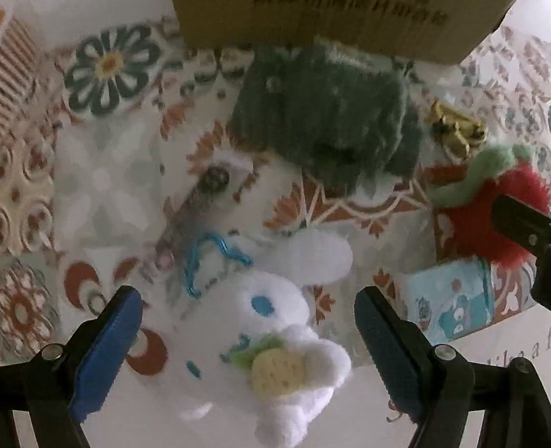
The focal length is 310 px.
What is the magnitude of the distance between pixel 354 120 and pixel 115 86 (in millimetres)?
183

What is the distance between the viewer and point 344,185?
0.182 m

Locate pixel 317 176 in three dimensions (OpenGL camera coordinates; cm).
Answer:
(2.6, 2.9, -18.6)

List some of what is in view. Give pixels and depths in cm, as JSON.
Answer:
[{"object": "blue clip", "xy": [191, 267], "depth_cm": 19.3}, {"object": "dark green fuzzy cloth", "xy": [327, 117], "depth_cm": 17.3}, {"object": "white plush rabbit", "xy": [277, 348], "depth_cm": 13.6}]

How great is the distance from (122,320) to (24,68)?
254 mm

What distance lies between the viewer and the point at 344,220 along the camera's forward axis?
20.1 cm

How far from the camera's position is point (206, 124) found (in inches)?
7.99

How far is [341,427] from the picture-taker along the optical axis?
187 mm

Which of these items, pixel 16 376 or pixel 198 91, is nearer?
pixel 16 376

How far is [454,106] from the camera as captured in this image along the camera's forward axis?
214mm

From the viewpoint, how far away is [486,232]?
0.540ft

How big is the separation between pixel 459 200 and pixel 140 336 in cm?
23.4

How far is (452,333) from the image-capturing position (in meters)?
0.170

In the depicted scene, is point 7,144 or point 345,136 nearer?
point 345,136

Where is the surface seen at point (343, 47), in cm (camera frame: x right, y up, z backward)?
(4.6, 11.1, -17.1)

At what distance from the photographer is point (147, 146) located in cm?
20.0

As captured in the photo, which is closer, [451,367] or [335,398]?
[451,367]

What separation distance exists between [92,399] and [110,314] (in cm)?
3.2
